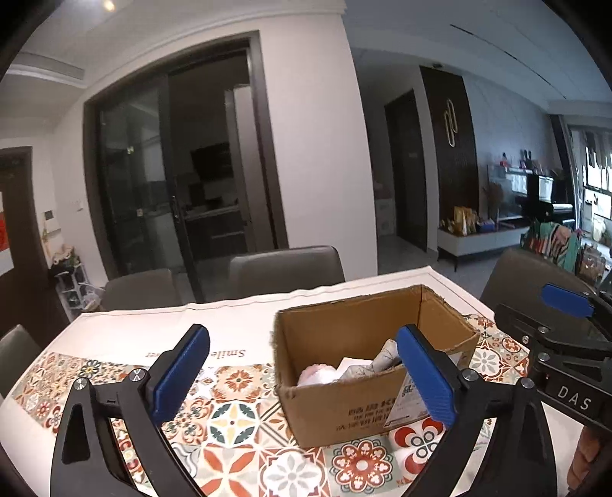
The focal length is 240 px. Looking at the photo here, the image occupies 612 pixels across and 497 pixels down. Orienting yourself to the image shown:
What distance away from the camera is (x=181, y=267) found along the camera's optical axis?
5.375 feet

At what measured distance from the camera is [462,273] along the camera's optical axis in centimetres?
204.8

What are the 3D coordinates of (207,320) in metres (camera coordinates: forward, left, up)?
(0.603, 0.268, -0.169)

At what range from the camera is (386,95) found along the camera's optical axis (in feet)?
8.630

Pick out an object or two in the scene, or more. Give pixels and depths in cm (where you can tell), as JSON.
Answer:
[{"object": "open cardboard box", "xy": [367, 409], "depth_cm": 21.6}, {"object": "dark glass sliding door", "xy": [172, 184]}, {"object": "patterned tablecloth", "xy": [237, 421], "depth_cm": 30.0}]

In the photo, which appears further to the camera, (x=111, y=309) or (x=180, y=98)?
(x=180, y=98)

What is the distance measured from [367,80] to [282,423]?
11.156 feet

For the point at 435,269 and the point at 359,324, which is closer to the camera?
the point at 359,324

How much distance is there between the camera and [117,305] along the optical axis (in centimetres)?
70.0

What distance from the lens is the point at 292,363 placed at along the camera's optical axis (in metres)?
0.358

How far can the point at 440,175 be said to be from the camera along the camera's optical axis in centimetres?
213.5

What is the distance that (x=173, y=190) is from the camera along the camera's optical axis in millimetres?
1411

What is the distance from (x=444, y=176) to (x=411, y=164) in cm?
66.2

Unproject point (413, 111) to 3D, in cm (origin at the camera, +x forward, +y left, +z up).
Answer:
(223.1, -134.8, 182.2)

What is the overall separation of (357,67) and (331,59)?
1.279m

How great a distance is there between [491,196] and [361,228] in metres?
2.010

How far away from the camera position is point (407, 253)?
2.807 m

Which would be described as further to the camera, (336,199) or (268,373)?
(336,199)
